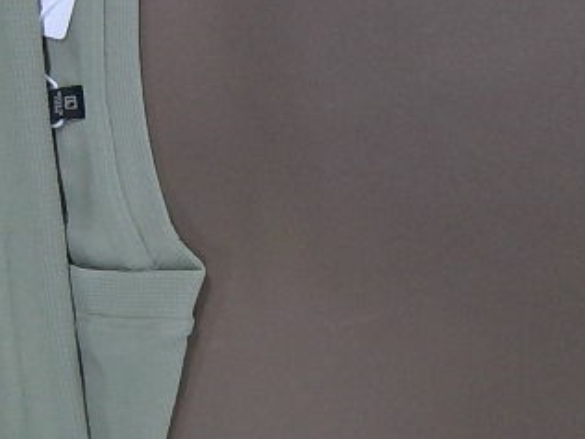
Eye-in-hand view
- distance camera the spot at (171, 293)
- 34.1 centimetres.
- Is the spot at (265, 380) less than 50 centimetres out from the lens? Write 1 for yes and 0 for no.
- 1
- Please estimate how far the spot at (415, 412) lies from the spot at (130, 273).
- 12.5 centimetres.
- What is the Euclidean distance between the spot at (565, 134) and the spot at (265, 380)?
- 14.6 centimetres.
- How far does the spot at (171, 293) sit from the spot at (413, 147)?
- 11.0 centimetres.
- I need to know if the spot at (67, 19) is closer than 29 centimetres to the camera. Write 1 for yes and 0 for no.
- 0
